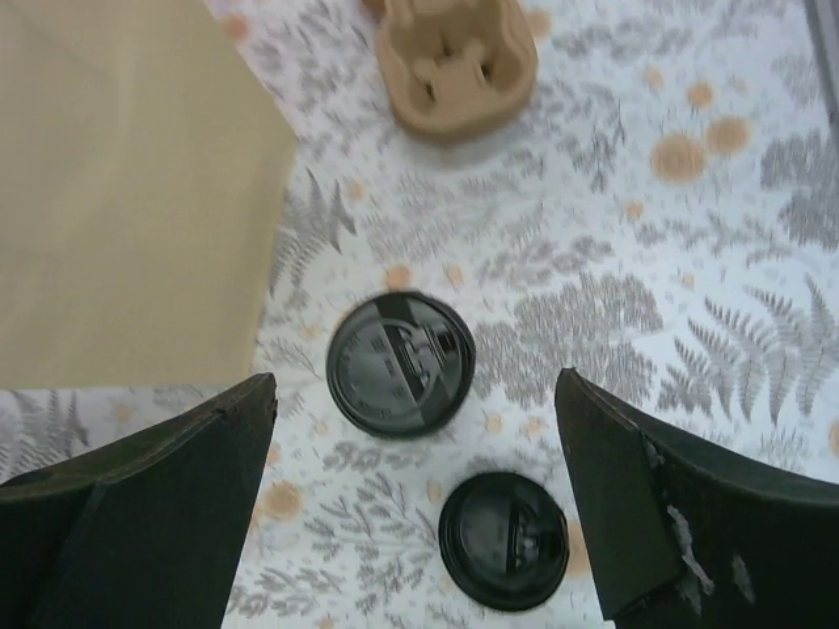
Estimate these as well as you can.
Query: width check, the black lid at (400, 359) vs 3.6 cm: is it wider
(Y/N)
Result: Y
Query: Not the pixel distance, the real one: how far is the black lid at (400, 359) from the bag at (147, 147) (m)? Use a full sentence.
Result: A straight line from the black lid at (400, 359) to the bag at (147, 147) would be 0.172 m long.
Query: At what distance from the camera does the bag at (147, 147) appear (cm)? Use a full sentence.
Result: The distance from the camera to the bag at (147, 147) is 25.5 cm.
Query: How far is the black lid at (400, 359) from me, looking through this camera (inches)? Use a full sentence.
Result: Seen from the camera, the black lid at (400, 359) lies at a depth of 11.8 in.
